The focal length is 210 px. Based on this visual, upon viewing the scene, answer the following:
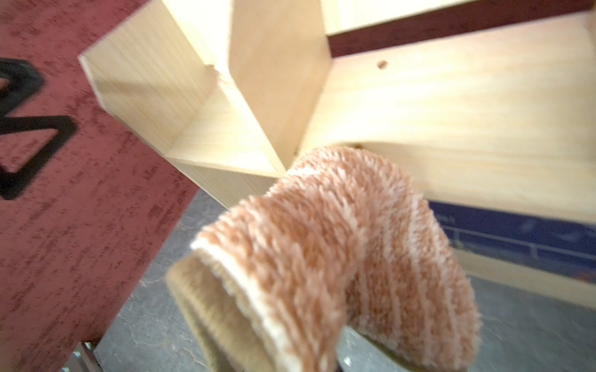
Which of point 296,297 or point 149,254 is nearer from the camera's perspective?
point 296,297

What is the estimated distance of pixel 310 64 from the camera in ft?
0.561

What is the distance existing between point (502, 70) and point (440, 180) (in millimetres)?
92

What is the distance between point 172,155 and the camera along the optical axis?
0.859 ft

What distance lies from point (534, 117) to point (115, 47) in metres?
0.353

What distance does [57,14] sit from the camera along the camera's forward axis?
398 millimetres

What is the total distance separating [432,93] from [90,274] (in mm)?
719

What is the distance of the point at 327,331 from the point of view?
0.206 feet

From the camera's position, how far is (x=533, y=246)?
0.165 meters

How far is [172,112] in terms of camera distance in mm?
270

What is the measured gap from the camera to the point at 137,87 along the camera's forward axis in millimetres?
236

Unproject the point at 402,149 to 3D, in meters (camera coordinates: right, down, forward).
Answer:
(0.074, -0.021, 0.143)

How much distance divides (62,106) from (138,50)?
345mm

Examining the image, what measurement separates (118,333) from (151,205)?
0.917 feet

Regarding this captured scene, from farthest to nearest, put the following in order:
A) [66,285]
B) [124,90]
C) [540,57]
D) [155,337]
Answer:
[66,285], [155,337], [124,90], [540,57]

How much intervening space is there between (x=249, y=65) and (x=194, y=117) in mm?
216

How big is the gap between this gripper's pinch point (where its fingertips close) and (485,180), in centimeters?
11.8

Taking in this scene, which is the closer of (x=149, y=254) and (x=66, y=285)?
(x=66, y=285)

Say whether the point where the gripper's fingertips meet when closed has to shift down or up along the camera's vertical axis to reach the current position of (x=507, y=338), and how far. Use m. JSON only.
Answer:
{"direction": "down", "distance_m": 0.121}

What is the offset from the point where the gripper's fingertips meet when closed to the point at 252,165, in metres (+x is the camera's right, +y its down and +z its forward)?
(-0.040, -0.066, 0.099)

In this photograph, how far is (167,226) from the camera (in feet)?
2.048

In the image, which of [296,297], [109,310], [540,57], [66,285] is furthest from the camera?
[109,310]

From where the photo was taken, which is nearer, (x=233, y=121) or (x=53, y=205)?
(x=233, y=121)

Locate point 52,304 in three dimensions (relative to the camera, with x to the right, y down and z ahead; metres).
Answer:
(-0.514, 0.242, 0.442)

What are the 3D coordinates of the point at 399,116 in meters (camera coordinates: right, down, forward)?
(0.079, -0.046, 0.157)

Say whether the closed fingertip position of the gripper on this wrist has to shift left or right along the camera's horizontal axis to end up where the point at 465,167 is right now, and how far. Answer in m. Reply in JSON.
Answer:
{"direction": "right", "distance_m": 0.099}

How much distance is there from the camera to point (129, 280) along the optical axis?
1.829 ft
